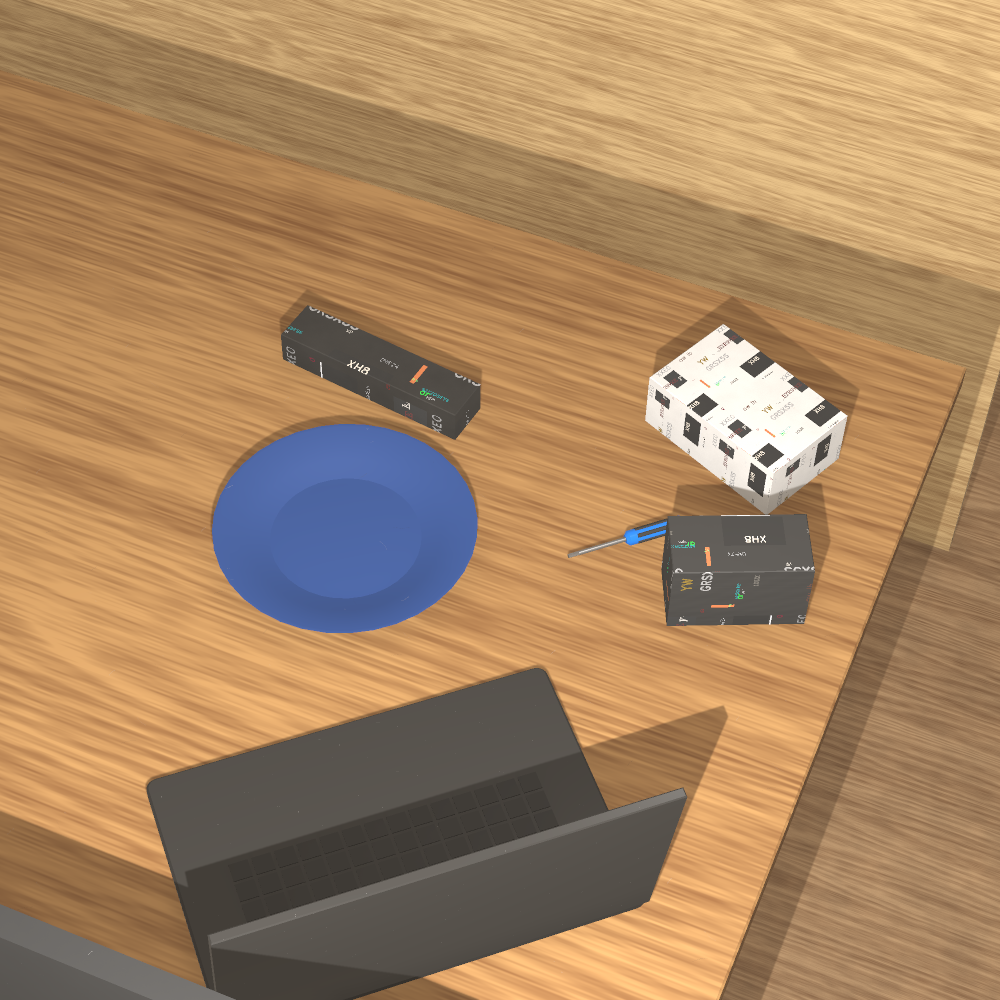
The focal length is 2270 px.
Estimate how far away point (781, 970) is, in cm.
252.9
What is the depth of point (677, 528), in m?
1.952
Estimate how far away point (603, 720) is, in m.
1.922
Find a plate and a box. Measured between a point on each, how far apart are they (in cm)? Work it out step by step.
Plate: at (344, 528), depth ~ 204.1 cm
Box: at (381, 372), depth ~ 211.5 cm
Offset across the image ~ 14.8 cm
Depth offset = 211.5 - 204.1 = 7.4 cm
Straight-line distance = sqrt(offset across the image**2 + depth offset**2) = sqrt(14.8**2 + 7.4**2) = 16.5 cm
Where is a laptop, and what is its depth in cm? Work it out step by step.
Location: (395, 824)
Edges: (183, 910), (598, 788)
Size in pixels = sqrt((598 - 183)**2 + (910 - 788)**2) = 433 px
Actual size ~ 35.1 cm
Distance = focal length * actual size / size in pixels = 2270 * 35.1 / 433 = 184.0 cm
